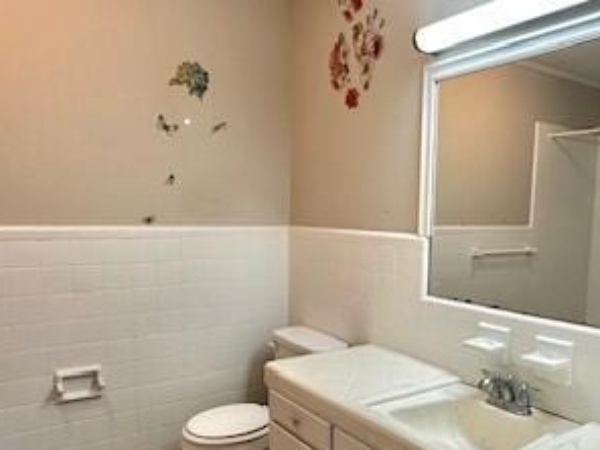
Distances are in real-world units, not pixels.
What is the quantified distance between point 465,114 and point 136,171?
1.38m

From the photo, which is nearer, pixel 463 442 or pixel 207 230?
pixel 463 442

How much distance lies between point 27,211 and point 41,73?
1.71 feet

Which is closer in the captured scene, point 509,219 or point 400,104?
point 509,219

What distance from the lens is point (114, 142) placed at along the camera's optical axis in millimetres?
2323

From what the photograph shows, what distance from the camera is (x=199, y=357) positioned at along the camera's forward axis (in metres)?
2.48

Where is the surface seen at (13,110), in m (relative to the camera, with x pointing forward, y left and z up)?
(2.19, 1.03, 0.40)

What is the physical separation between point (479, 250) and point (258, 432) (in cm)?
113

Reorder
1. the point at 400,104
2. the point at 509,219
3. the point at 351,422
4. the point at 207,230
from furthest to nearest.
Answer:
1. the point at 207,230
2. the point at 400,104
3. the point at 509,219
4. the point at 351,422

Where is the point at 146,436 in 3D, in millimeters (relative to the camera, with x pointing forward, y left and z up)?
(2362, 668, -963)

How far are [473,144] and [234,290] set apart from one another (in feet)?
4.42

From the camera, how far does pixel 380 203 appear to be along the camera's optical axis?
207 centimetres

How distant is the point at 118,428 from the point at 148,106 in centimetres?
138

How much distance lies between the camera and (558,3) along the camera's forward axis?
135cm

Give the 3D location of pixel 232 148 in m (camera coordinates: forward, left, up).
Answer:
(2.55, 0.29, 0.33)

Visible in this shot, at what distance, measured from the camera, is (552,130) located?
4.90ft

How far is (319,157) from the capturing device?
2.45 metres

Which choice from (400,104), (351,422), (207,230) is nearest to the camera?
(351,422)

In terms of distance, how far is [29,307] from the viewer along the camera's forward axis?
217cm

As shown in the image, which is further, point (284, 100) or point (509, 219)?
point (284, 100)

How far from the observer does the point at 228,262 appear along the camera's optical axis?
2.55 metres

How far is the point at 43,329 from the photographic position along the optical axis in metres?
2.19

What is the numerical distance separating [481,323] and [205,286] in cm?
136
